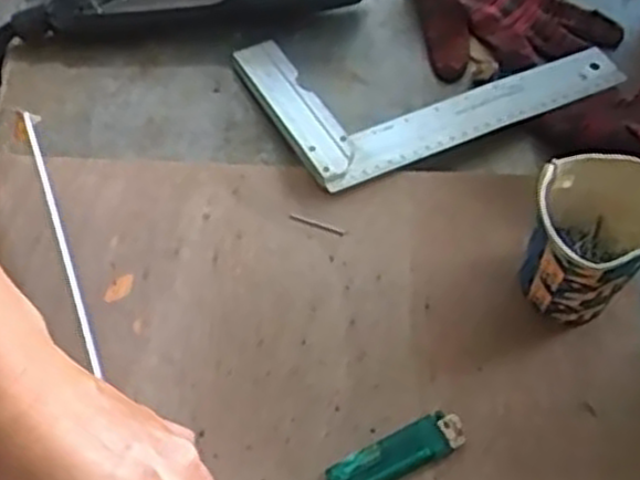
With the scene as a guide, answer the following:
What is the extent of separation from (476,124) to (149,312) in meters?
0.26

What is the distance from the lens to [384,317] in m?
0.53

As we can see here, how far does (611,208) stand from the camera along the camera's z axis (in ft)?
1.70

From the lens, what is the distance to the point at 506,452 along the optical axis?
488 mm

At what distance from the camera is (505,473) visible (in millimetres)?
482

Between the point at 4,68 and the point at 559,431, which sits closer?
the point at 559,431

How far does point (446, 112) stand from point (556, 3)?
154 millimetres

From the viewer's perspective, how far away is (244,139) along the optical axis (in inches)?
23.87

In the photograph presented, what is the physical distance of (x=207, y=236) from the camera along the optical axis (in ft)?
1.80

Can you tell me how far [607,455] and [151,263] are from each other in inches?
11.59

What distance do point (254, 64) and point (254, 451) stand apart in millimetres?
283

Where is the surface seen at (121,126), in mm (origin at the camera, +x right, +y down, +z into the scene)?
(-142, -81, 608)

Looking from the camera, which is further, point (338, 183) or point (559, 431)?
point (338, 183)

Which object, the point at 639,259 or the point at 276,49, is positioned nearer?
the point at 639,259

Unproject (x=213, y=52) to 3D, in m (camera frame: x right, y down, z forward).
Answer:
(-0.081, -0.143, 0.650)

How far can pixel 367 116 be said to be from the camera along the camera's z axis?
615mm

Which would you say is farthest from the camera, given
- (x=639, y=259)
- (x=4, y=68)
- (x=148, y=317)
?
(x=4, y=68)

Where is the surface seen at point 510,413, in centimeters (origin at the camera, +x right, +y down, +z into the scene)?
(11.1, 10.1, 49.9)

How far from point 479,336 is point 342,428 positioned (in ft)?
0.34

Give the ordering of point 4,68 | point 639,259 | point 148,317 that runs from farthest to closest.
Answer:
point 4,68, point 148,317, point 639,259

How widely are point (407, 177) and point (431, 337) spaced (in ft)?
0.38

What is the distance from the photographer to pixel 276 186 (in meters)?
0.57

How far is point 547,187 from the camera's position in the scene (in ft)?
1.59
